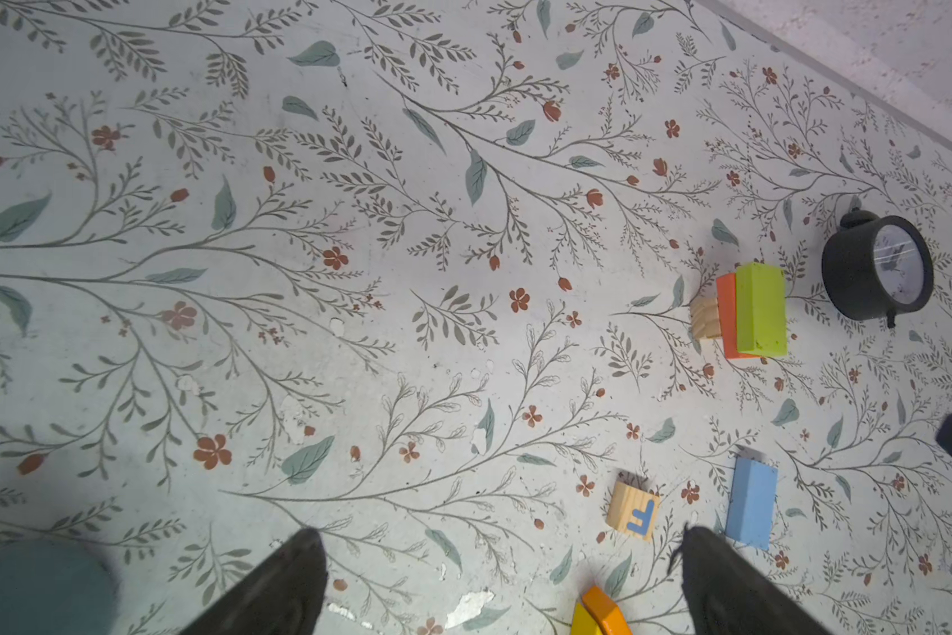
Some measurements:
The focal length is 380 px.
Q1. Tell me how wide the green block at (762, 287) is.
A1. 1.3 in

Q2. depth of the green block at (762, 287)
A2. 10.7 in

